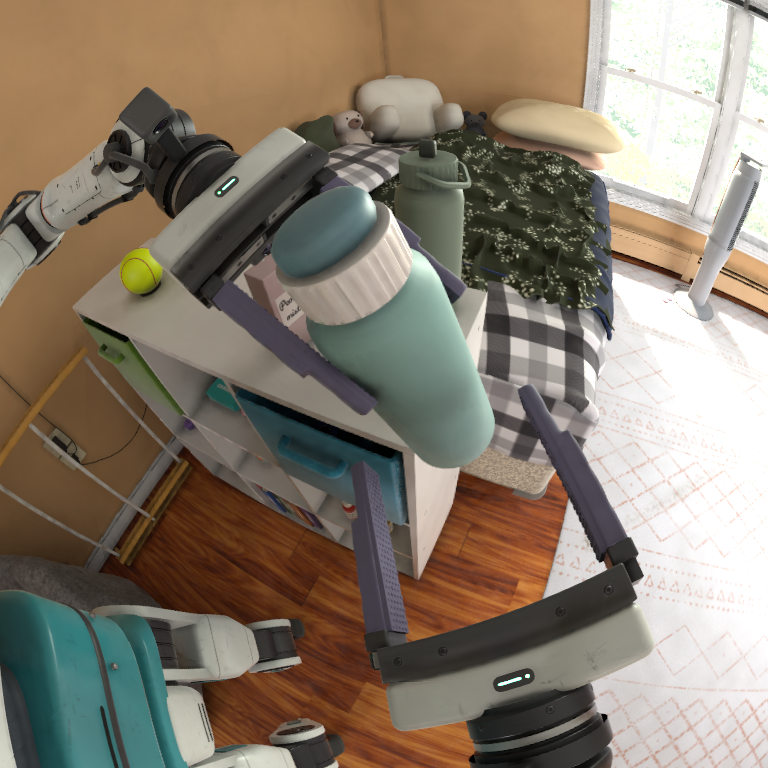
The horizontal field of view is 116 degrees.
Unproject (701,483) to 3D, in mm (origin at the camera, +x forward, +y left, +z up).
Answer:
(1163, -1331, -417)

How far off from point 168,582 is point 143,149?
1.466m

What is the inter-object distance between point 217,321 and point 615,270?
2387 mm

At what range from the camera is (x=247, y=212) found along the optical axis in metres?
0.209

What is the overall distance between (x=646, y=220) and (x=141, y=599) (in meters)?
3.211

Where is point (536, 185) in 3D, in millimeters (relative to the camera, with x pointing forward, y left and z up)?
(1296, -611, 796)

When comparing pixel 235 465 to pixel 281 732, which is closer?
pixel 281 732

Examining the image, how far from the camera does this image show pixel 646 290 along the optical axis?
192.6 cm

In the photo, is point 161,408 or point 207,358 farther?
point 161,408

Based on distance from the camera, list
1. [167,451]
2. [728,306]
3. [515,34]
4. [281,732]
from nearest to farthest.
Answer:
1. [281,732]
2. [167,451]
3. [515,34]
4. [728,306]

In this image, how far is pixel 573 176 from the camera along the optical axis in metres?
1.361

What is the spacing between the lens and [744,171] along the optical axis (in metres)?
1.082

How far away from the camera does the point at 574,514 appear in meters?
1.193

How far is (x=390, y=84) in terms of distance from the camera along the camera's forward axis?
1706 mm

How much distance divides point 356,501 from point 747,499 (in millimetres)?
1857

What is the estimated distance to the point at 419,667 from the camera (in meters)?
0.148

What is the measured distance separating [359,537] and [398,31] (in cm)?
274.1

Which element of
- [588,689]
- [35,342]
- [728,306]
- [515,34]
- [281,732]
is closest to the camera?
[588,689]

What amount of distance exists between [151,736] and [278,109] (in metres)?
1.966

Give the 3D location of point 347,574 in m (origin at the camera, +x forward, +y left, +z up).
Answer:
(1.156, 0.122, -0.636)

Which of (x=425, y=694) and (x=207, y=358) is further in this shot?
(x=207, y=358)

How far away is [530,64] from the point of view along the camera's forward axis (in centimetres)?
154.6

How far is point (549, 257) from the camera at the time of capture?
991 millimetres
